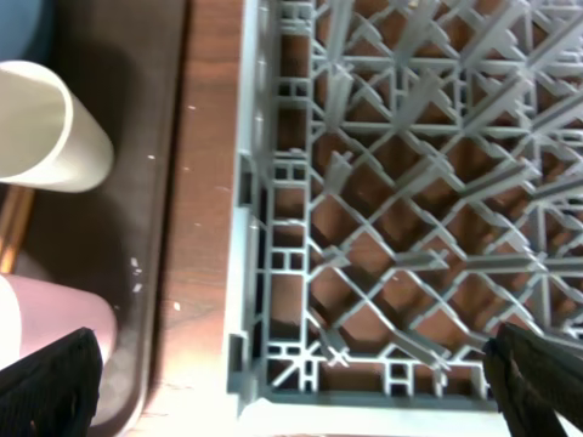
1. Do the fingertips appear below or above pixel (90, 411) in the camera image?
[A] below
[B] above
B
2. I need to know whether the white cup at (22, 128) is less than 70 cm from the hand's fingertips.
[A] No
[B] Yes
B
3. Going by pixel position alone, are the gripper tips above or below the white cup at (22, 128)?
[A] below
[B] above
A
